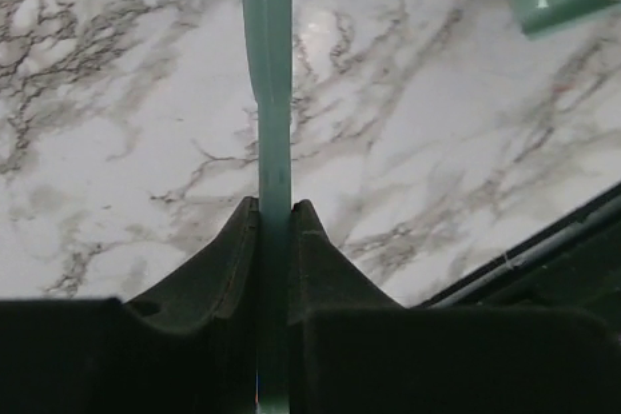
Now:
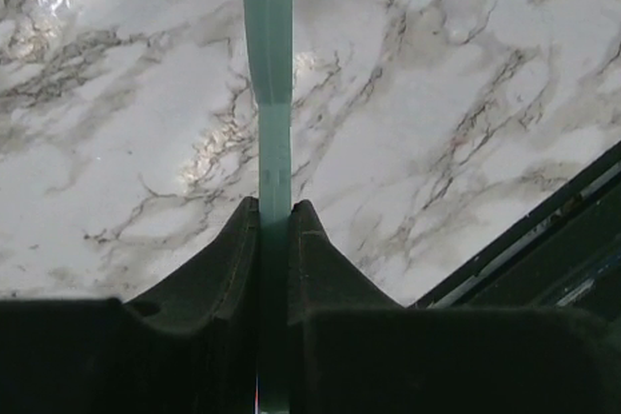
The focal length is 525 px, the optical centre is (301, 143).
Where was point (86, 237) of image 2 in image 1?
[152, 197]
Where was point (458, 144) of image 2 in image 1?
[561, 91]
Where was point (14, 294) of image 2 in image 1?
[99, 246]
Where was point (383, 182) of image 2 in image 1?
[466, 136]
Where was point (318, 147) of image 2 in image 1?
[385, 104]
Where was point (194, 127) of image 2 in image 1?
[242, 91]
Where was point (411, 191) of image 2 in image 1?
[500, 144]
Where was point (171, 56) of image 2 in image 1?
[206, 19]
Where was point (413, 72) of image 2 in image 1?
[501, 11]
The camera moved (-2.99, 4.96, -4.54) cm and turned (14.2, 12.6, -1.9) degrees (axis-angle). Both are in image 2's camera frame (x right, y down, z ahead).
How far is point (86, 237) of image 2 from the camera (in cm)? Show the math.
In image 1: (152, 197)
Lens distortion: small
Corrected for the turn = (152, 197) rotated by (-14.2, -12.6, 1.9) degrees = (-3, 340)
Disparity in y = 340 − 237 = 103 px
Pixels from centre = 340 − 143 = 197 px
Depth = (focal length × move down − pixels from centre × move ahead) / disparity = (525 × 4.96 − 197 × (-4.54)) / 103 = (2604 − (-894.38)) / 103 = 3498.38 / 103 = 34.0 cm
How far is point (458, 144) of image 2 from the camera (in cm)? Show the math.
In image 1: (561, 91)
Lens distortion: small
Corrected for the turn = (561, 91) rotated by (-14.2, -12.6, 1.9) degrees = (430, 228)
Disparity in y = 228 − 144 = 84 px
Pixels from centre = 228 − 143 = 85 px
Depth = (focal length × move down − pixels from centre × move ahead) / disparity = (525 × 4.96 − 85 × (-4.54)) / 84 = (2604 − (-385.9)) / 84 = 2989.9 / 84 = 35.6 cm
